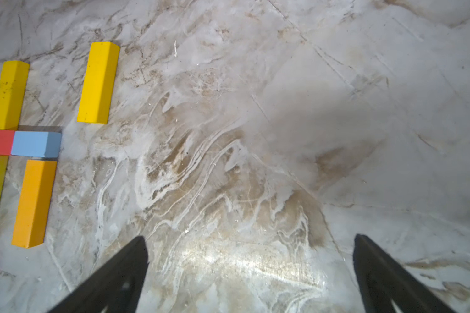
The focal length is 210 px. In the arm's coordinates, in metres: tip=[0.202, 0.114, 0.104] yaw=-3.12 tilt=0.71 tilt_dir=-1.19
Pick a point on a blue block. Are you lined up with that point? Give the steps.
Blue block: pixel (36, 145)
Where the gripper would land if lowered vertically: (283, 210)
Offset right in the image ≈ -0.290 m
Offset up in the image ≈ 0.056 m
Image right, in the arm's axes = (cos(yaw), sin(yaw)) = (cos(-3.12), sin(-3.12)) = (-1.000, -0.022)
Image up, in the arm's axes = (-sin(yaw), cos(yaw)) = (0.022, -1.000)
Move = offset right · image right + offset up · image up = -0.290 · (-1.000, -0.022) + 0.056 · (0.022, -1.000) = (0.291, -0.050) m
New position = tip + move = (0.202, 0.114) + (0.291, -0.050) = (0.493, 0.064) m
Distance to move = √(0.291² + (-0.050)²) = 0.295 m
Lined up (within 0.02 m)? 0.295 ≥ 0.02, so no
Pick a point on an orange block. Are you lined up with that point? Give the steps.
Orange block: pixel (33, 203)
Where the gripper would land if lowered vertically: (283, 210)
Offset right in the image ≈ -0.281 m
Offset up in the image ≈ -0.006 m, after correcting for the viewing angle (in raw pixels, the point is above the landing spot)
Image right, in the arm's axes = (cos(yaw), sin(yaw)) = (cos(-3.12), sin(-3.12)) = (-1.000, -0.022)
Image up, in the arm's axes = (-sin(yaw), cos(yaw)) = (0.022, -1.000)
Move = offset right · image right + offset up · image up = -0.281 · (-1.000, -0.022) + (-0.006) · (0.022, -1.000) = (0.281, 0.012) m
New position = tip + move = (0.202, 0.114) + (0.281, 0.012) = (0.483, 0.126) m
Distance to move = √(0.281² + 0.012²) = 0.281 m
Lined up (within 0.02 m)? 0.281 ≥ 0.02, so no
